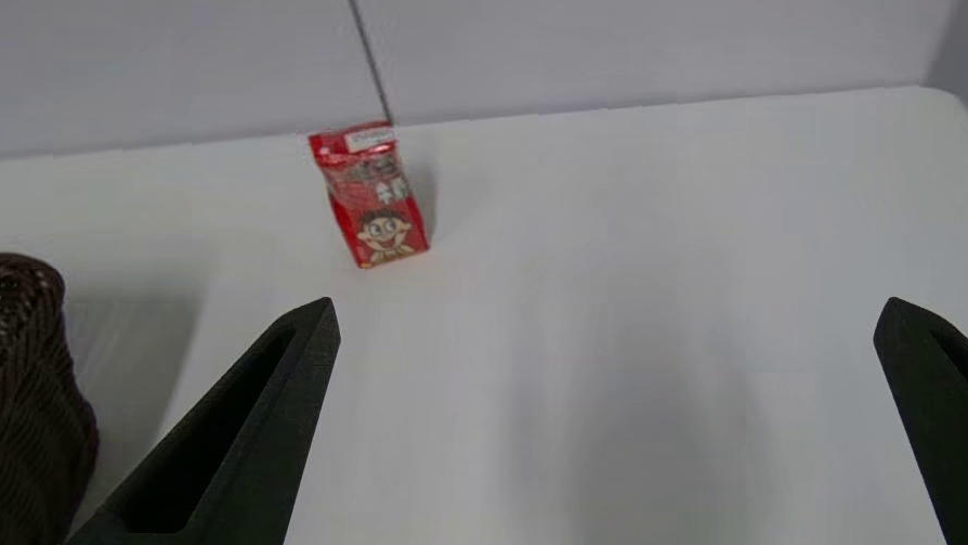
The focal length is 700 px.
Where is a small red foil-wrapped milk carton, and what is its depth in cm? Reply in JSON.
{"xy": [357, 150], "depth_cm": 37.5}
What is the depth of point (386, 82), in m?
0.506
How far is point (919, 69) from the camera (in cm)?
50.0
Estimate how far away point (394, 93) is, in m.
0.514
